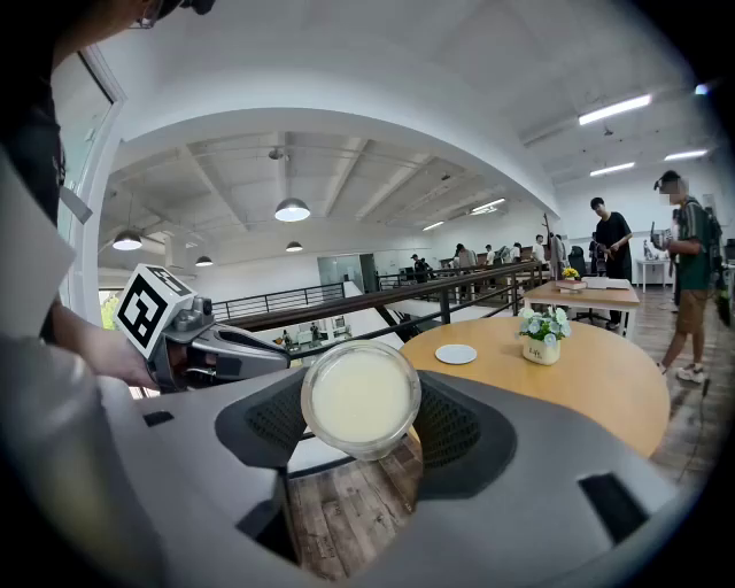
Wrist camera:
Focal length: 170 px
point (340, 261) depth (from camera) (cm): 671.4
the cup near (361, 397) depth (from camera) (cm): 7.3
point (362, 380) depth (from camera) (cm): 7.6
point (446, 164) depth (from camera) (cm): 341.6
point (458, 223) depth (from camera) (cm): 634.7
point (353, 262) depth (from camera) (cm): 688.9
